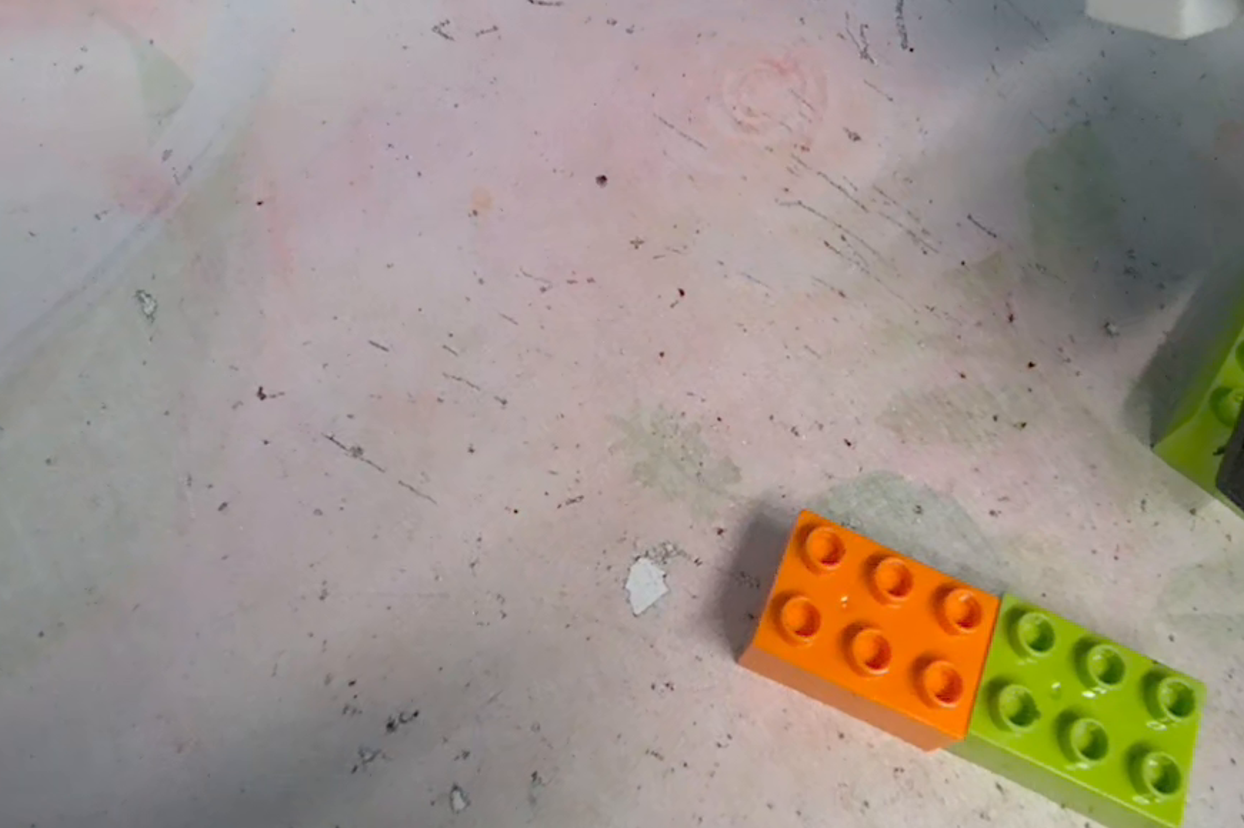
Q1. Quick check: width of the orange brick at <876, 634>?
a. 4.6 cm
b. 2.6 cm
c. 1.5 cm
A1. a

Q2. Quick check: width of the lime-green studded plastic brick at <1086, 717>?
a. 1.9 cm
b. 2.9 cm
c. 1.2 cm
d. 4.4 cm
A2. d

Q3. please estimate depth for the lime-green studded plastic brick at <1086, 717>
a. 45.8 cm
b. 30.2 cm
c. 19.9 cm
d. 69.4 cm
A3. c

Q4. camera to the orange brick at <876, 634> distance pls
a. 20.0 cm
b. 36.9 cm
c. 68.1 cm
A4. a

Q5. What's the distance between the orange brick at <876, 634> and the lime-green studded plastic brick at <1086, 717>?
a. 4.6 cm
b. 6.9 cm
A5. a

